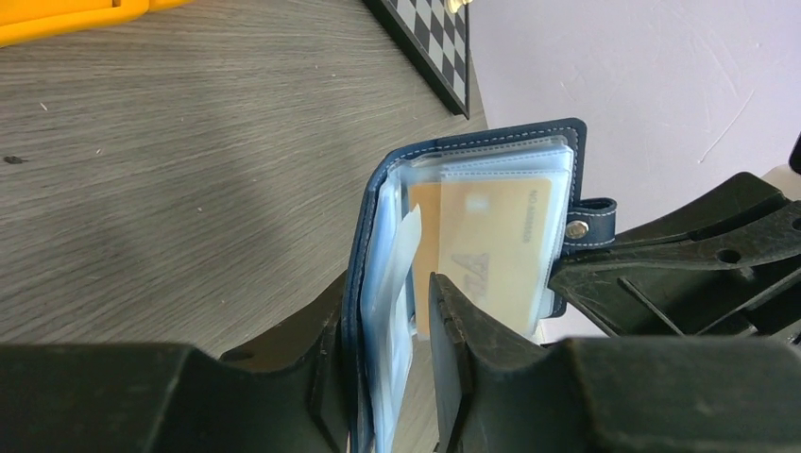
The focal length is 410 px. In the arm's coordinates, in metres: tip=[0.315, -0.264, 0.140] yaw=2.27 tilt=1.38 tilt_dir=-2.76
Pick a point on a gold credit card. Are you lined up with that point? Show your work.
Gold credit card: pixel (485, 216)
Going straight down, the gripper lands at: (190, 304)
Error right in the picture ≈ 0.023 m
Error up in the picture ≈ 0.025 m
Picture right, in the arm's axes = (cos(yaw), sin(yaw)) = (cos(2.27), sin(2.27)) = (-0.644, 0.765)
Picture up, in the arm's axes = (-sin(yaw), cos(yaw)) = (-0.765, -0.644)
Move = error right × picture right + error up × picture up = 0.023 × (-0.644, 0.765) + 0.025 × (-0.765, -0.644) = (-0.034, 0.001) m
Goal = tip + move = (0.315, -0.264) + (-0.034, 0.001) = (0.281, -0.263) m
Length of the move = √((-0.034)² + 0.001²) = 0.034 m
Lined up (within 0.02 m)? 0.034 ≥ 0.02, so no
